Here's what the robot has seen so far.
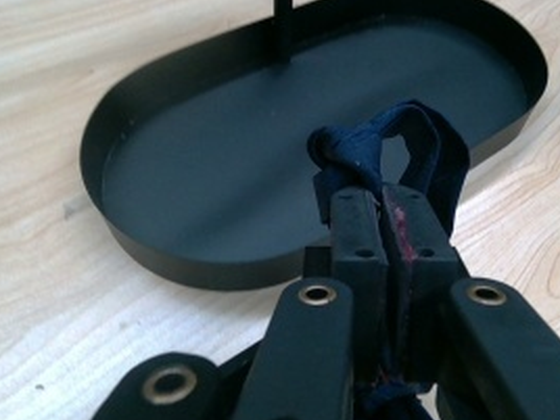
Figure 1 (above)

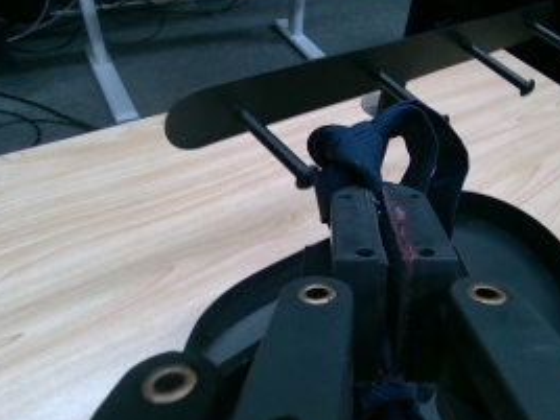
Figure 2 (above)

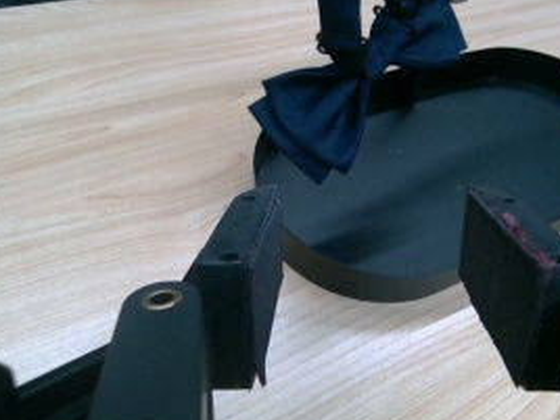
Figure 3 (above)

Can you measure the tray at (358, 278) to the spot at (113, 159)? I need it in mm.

176

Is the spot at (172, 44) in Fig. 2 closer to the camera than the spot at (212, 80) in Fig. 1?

No

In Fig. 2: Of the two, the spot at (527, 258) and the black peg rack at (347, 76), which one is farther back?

spot at (527, 258)

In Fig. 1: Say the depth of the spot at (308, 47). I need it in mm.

322

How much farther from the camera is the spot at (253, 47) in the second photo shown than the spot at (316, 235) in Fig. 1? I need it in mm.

1544

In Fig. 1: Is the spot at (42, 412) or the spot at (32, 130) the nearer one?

spot at (42, 412)

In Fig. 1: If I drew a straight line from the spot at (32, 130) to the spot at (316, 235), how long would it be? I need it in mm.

180

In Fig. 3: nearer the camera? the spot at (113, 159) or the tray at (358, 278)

tray at (358, 278)

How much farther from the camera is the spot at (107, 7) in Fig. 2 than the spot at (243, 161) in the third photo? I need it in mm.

1569

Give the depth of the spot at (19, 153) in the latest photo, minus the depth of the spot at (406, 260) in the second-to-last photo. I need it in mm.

224

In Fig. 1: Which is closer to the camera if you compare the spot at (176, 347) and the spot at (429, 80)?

spot at (176, 347)

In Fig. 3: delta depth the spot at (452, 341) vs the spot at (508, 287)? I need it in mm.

153

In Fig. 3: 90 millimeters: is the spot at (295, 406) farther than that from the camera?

Yes

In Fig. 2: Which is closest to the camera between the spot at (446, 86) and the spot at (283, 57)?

spot at (446, 86)

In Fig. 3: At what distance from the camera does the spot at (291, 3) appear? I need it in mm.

437

